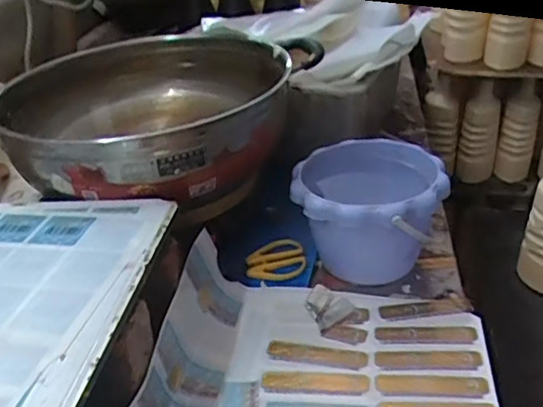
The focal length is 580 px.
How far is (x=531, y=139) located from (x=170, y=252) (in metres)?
1.082

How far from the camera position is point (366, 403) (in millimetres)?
491

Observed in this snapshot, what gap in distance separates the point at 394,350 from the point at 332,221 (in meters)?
0.131

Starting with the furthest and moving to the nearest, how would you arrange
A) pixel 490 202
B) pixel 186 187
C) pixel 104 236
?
pixel 490 202, pixel 186 187, pixel 104 236

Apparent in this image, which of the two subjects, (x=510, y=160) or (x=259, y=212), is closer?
(x=259, y=212)

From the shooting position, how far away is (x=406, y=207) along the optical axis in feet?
1.730

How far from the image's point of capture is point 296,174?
0.600 metres

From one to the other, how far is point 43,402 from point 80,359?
0.117ft

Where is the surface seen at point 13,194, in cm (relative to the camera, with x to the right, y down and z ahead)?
(-33.9, -1.1, 77.1)

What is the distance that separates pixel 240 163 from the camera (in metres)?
0.588

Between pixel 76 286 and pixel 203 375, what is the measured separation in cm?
14.9

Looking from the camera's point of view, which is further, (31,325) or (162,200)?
(162,200)

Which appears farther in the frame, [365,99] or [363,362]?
[365,99]

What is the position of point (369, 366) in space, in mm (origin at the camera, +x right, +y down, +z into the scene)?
(89, 147, 525)

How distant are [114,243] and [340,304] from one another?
0.237 meters

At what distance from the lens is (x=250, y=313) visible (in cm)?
58.9

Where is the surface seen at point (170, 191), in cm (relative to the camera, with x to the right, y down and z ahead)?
(-9.4, -1.2, 54.5)

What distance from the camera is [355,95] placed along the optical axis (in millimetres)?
722

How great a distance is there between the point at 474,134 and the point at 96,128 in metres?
0.811

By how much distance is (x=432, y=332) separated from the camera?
0.553m

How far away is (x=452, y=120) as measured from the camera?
1.318 m

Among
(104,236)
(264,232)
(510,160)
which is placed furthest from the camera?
(510,160)

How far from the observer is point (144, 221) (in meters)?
0.505
